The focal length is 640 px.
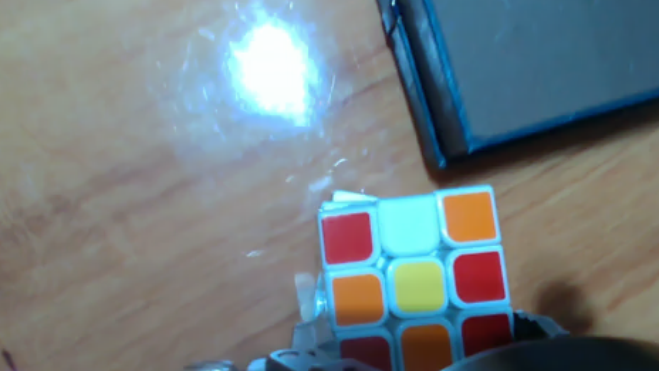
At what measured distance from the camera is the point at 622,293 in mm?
306

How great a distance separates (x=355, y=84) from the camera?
0.989 feet

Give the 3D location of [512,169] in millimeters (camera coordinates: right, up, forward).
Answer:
(85, 7, 305)

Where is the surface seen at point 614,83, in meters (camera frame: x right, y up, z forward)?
(0.132, 0.048, 0.305)

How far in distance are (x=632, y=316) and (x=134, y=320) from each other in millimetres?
231

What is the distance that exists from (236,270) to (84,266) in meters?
0.069

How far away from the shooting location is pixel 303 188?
298 mm

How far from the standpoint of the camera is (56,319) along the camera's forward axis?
28.8 cm

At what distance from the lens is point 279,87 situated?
299mm

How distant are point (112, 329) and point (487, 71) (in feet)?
0.687

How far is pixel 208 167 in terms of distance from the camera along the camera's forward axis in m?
0.295

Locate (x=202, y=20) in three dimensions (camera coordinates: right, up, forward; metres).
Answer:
(-0.059, 0.076, 0.297)

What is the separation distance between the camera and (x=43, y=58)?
0.291 m

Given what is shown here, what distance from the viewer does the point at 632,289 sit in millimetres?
307

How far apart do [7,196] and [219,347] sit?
0.118 meters

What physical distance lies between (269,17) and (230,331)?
0.146 metres

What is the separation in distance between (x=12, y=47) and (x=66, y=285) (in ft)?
0.365

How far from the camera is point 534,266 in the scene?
0.304m
